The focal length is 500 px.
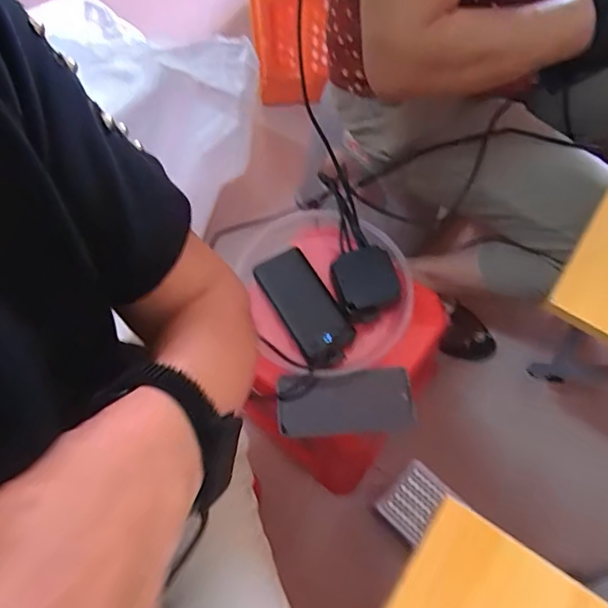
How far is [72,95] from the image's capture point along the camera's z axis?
0.724 feet

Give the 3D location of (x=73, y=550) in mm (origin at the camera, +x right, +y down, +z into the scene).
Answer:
(-56, 60, 122)

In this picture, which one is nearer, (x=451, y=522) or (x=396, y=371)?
(x=451, y=522)

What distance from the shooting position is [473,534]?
0.347 metres

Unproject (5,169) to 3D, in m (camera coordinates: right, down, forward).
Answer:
(-0.113, -0.051, 0.189)

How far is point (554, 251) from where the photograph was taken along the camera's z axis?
24.58 inches

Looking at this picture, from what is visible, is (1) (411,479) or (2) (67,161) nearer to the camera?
(2) (67,161)

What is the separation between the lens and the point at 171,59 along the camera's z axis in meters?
0.666

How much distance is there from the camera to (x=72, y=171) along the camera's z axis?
0.708 feet

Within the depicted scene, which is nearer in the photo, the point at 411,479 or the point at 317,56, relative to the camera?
the point at 411,479

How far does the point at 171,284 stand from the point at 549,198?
488mm

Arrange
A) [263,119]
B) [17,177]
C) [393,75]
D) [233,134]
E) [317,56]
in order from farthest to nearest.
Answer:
[263,119], [317,56], [233,134], [393,75], [17,177]

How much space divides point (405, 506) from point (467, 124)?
0.539 m

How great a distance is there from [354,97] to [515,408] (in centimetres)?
65.0

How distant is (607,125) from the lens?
0.712m

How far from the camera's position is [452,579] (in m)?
0.341

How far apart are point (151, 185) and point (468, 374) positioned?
2.675 feet

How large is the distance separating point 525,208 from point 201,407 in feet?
1.722

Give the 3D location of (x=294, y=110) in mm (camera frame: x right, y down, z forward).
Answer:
(-21, -409, 1058)

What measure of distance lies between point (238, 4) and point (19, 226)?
1580 mm

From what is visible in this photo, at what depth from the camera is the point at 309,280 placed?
656mm

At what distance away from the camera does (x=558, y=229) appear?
23.36 inches

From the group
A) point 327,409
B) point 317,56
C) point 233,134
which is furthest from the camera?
point 317,56
